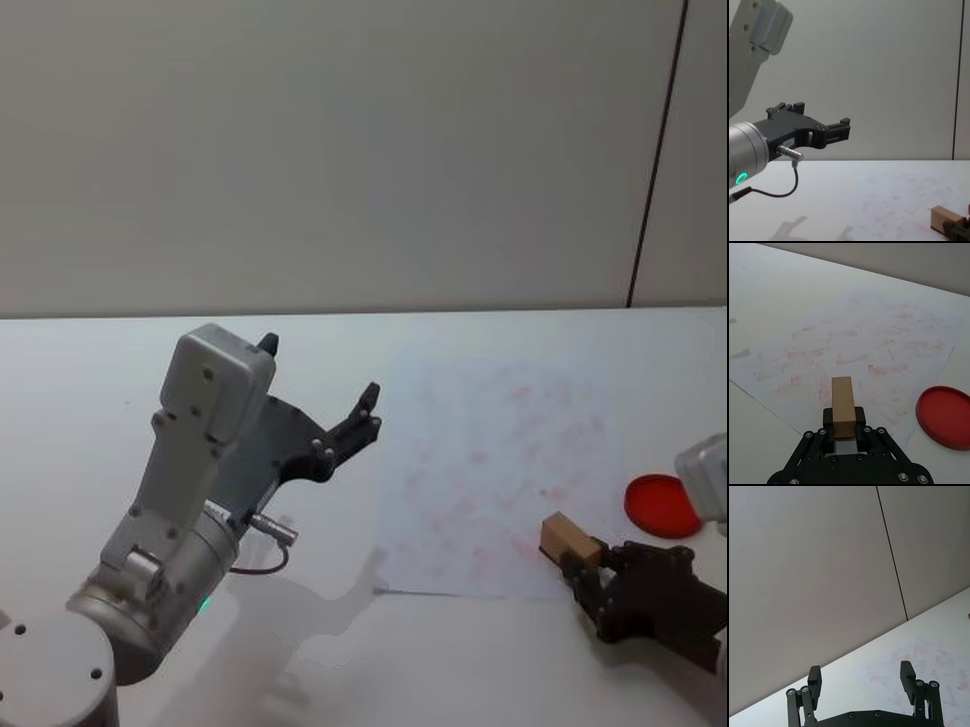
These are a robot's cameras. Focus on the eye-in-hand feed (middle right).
Input: camera to the stamp located at column 843, row 401 distance pls
(Unit: cm) No need to be exact.
Output: 17 centimeters
Input: How far from the stamp located at column 843, row 401 is the spot at column 937, row 289 (cm)? No need to be exact.
Output: 34 centimeters
Input: The spot at column 919, row 476 — depth (cm)? No need to be exact.
Output: 10 centimeters
